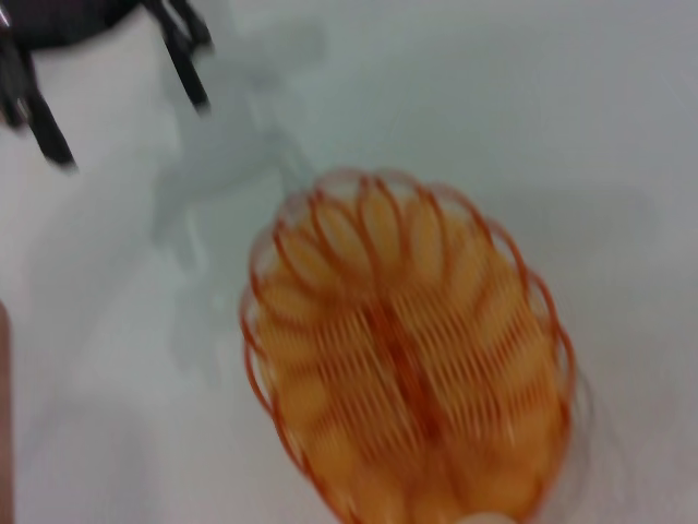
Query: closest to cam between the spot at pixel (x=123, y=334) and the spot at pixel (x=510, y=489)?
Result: spot at pixel (x=510, y=489)
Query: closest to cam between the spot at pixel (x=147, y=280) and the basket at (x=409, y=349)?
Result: basket at (x=409, y=349)
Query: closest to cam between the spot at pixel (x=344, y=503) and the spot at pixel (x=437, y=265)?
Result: spot at pixel (x=344, y=503)
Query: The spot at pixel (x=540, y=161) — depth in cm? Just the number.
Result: 41.8
